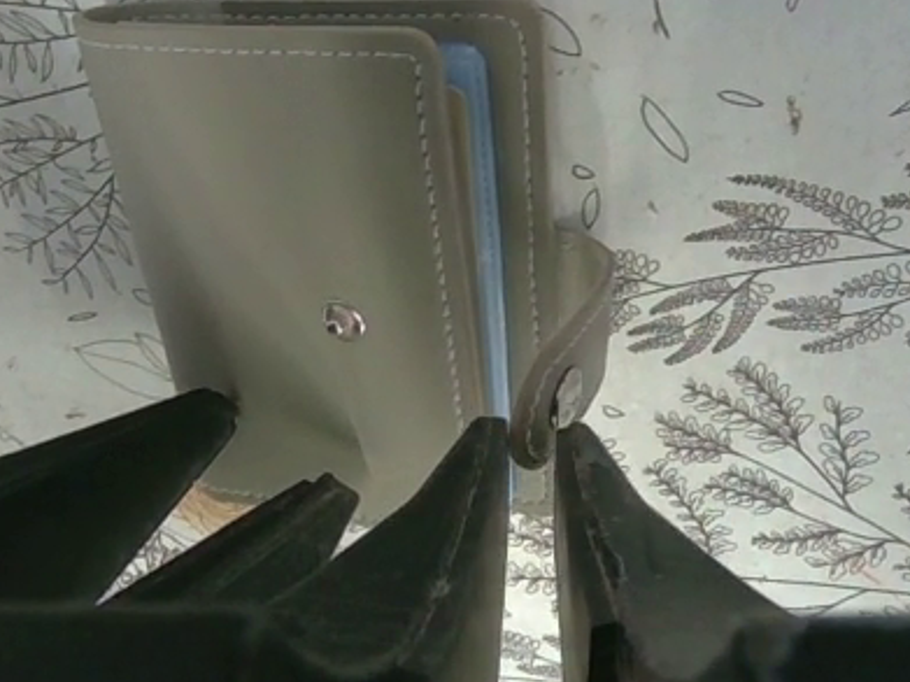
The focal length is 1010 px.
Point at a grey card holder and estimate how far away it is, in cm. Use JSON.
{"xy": [310, 189], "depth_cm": 16.6}
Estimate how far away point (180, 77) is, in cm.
16.4
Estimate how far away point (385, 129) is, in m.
0.155
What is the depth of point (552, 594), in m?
0.228
